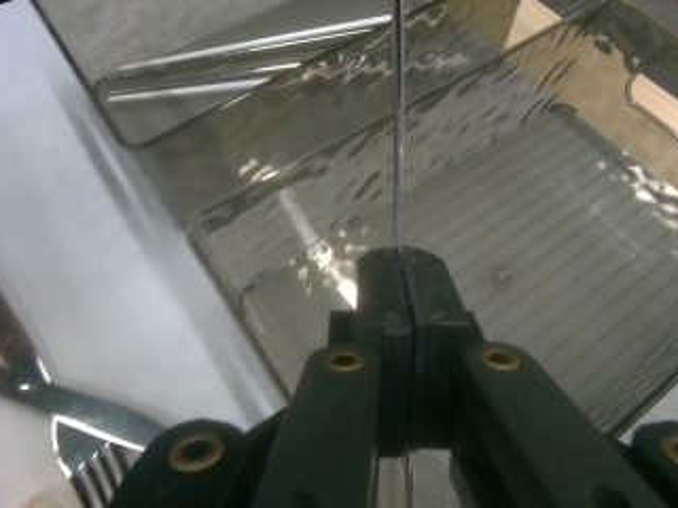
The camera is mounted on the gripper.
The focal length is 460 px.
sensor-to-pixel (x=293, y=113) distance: 10 inches
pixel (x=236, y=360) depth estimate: 9 inches
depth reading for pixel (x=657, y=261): 10 inches
